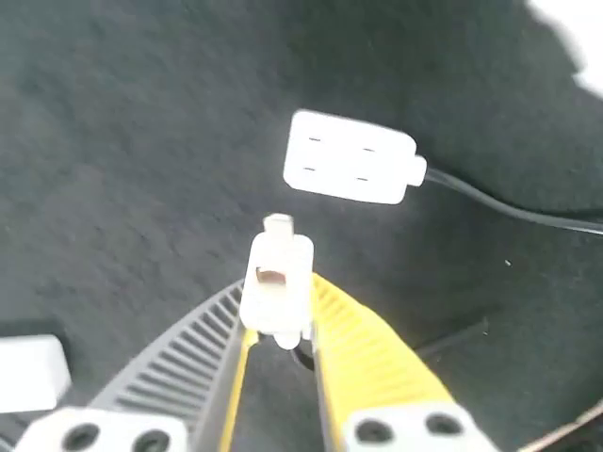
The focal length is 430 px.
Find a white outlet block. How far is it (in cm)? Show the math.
Location: (349, 170)
Endpoints: (287, 147), (424, 173)
Apparent span = √((424 - 287)² + (173 - 147)²) = 139 px
Real span ≈ 6.0 cm
Distance from the camera = focal length × real span / apparent span = 430 × 6.0 / 139 = 18.6 cm
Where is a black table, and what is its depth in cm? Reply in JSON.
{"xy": [131, 140], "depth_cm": 18.9}
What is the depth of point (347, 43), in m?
0.174
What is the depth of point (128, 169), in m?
0.194
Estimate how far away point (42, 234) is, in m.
0.205
